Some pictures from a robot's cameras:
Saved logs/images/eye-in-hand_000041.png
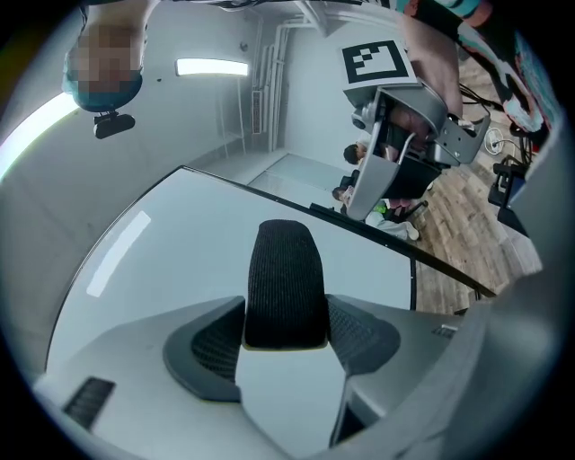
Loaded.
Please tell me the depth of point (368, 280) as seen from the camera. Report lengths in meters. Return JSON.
{"result_m": 0.252}
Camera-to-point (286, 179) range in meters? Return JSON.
{"result_m": 2.487}
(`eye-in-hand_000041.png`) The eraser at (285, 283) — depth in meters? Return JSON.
{"result_m": 0.103}
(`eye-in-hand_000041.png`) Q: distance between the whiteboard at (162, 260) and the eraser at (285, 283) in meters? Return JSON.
{"result_m": 0.308}
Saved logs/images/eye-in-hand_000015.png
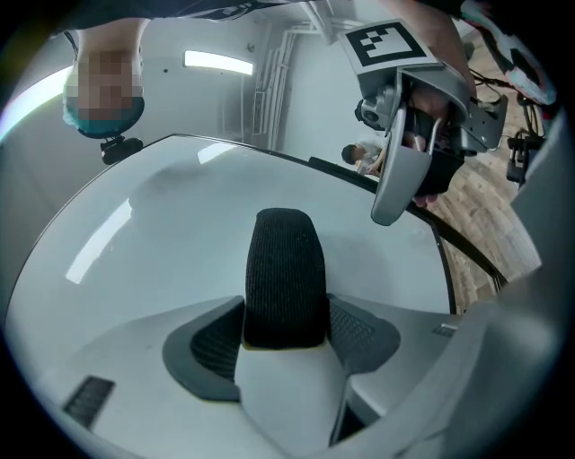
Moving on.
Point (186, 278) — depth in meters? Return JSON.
{"result_m": 0.102}
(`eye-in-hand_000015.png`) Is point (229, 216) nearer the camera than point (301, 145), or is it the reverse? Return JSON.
{"result": "point (229, 216)"}
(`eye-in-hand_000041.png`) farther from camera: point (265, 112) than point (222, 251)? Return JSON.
{"result": true}
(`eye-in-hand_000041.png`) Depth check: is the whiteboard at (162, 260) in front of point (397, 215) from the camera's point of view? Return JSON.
{"result": true}
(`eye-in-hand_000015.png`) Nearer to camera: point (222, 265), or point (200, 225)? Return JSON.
{"result": "point (222, 265)"}
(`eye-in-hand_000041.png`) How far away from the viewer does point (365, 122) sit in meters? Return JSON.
{"result_m": 0.113}
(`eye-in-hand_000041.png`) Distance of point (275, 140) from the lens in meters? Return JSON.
{"result_m": 3.085}
